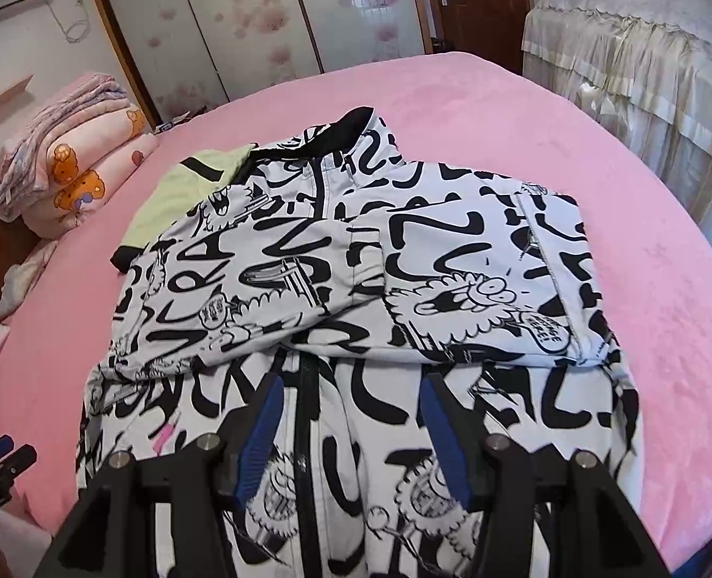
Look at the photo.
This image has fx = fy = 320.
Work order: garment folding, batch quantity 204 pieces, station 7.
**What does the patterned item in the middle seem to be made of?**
Fabric

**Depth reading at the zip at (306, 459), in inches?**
8.1 inches

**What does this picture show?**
A black-and-white patterned jacket lies partly folded on a pink-covered bed, with black and blue gripper fingers reaching in from the bottom edge.

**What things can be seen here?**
There is a patterned jacket, a pink bed cover, a stack of folded bedding, cupboard doors, a pale ruffled cloth and some black and blue gripper fingers.

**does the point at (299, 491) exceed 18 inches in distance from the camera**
No

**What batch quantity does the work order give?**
The work order gives a batch quantity of 204 pieces.

